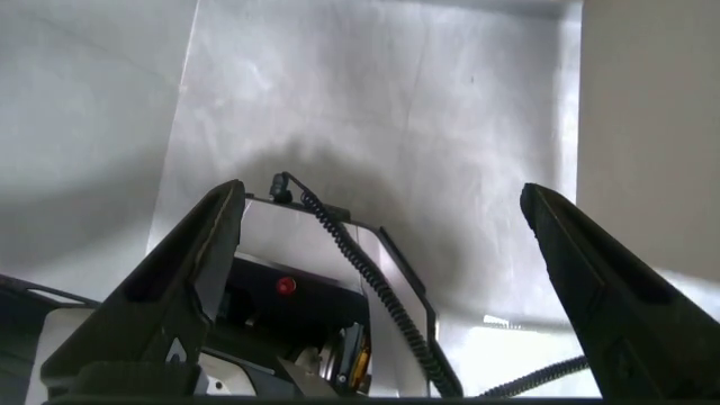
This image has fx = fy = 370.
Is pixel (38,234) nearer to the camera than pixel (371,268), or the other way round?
pixel (371,268)
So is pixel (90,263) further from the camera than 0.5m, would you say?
yes
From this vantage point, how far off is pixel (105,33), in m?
0.700m
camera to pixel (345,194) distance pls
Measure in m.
0.825m
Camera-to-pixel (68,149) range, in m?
0.689m
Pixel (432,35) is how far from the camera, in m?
0.790m
